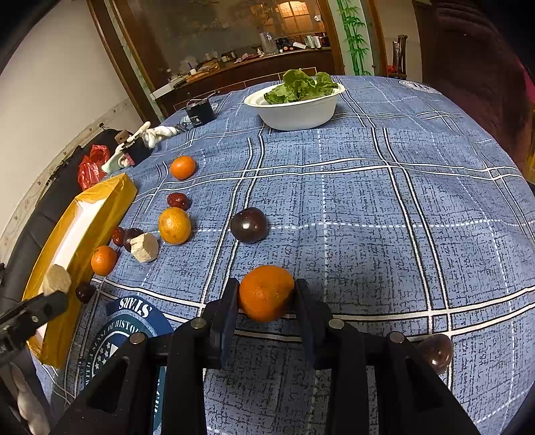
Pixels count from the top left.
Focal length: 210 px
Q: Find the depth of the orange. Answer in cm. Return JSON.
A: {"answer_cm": 10.2}
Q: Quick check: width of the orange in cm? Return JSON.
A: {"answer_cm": 2.8}
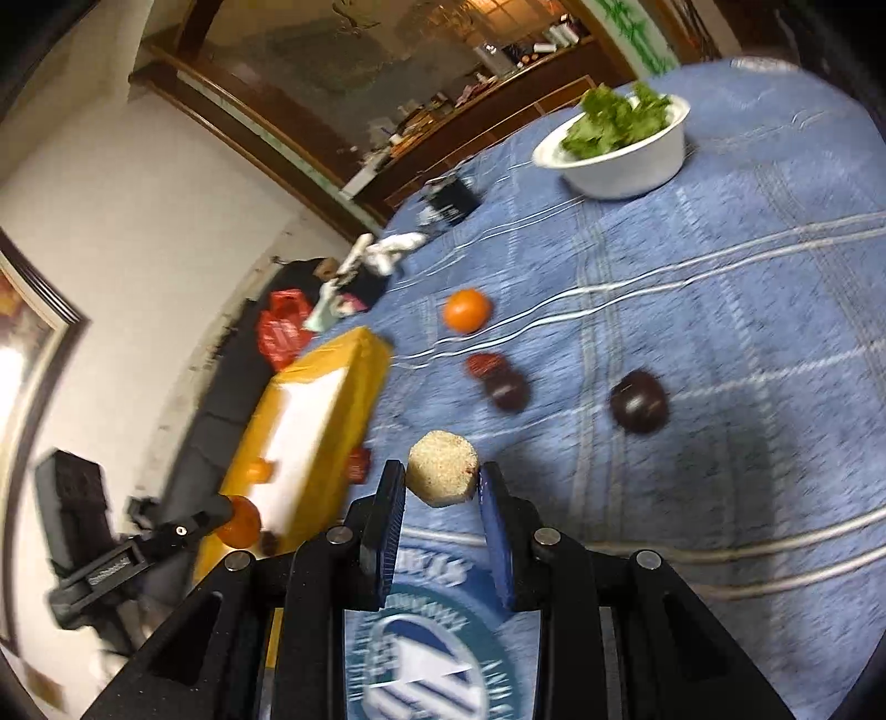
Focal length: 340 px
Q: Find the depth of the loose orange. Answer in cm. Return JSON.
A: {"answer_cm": 24.9}
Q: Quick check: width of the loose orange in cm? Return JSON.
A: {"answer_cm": 3.6}
